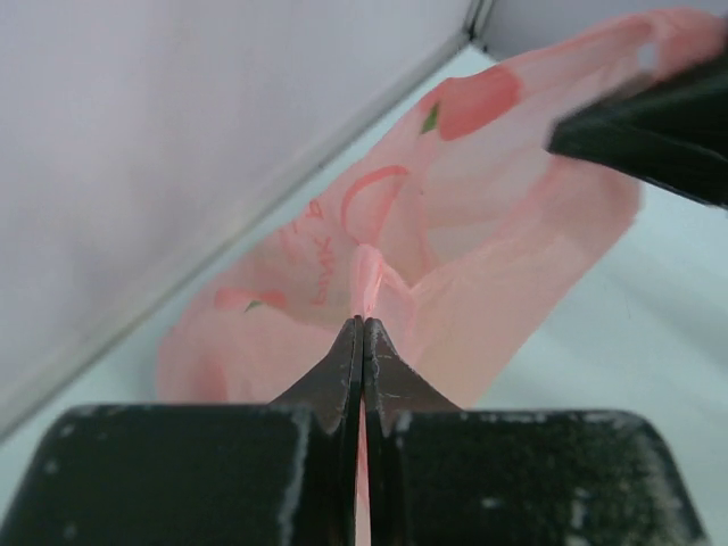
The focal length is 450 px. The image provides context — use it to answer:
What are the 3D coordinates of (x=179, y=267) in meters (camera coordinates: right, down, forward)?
(-0.194, 0.001, 0.478)

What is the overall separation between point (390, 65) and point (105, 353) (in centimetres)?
48.4

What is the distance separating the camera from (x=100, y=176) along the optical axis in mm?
331

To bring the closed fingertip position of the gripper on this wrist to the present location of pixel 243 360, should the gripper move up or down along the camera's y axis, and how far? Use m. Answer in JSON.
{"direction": "down", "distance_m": 0.067}

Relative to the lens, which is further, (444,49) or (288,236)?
(444,49)

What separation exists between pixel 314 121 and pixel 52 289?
1.051 feet

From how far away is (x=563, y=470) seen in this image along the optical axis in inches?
1.35

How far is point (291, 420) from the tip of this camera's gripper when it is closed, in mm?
112

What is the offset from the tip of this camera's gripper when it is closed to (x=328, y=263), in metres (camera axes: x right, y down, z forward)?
(-0.034, -0.022, 0.312)

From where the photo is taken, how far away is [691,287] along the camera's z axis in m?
0.56

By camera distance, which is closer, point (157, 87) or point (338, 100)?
point (157, 87)

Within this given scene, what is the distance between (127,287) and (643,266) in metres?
0.59

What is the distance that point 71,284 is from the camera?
376 mm

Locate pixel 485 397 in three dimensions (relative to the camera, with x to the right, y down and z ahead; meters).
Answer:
(0.123, 0.132, 0.458)

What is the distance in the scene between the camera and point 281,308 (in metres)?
0.44

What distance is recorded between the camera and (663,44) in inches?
7.46

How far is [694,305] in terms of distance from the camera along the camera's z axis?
0.55 metres

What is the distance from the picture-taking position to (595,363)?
1.617ft

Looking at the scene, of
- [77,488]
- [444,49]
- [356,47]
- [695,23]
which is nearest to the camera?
[77,488]

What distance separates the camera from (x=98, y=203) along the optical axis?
1.129 feet

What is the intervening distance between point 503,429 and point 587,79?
22.8 centimetres

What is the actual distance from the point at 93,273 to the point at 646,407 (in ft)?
1.83

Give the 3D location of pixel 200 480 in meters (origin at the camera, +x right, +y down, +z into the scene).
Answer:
(-0.012, 0.016, 0.034)

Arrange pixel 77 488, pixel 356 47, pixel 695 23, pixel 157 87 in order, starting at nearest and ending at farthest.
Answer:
1. pixel 77 488
2. pixel 695 23
3. pixel 157 87
4. pixel 356 47

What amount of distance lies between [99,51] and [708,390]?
2.105 ft

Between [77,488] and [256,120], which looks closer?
[77,488]

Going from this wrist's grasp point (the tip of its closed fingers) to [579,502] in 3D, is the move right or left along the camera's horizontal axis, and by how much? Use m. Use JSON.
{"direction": "right", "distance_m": 0.018}
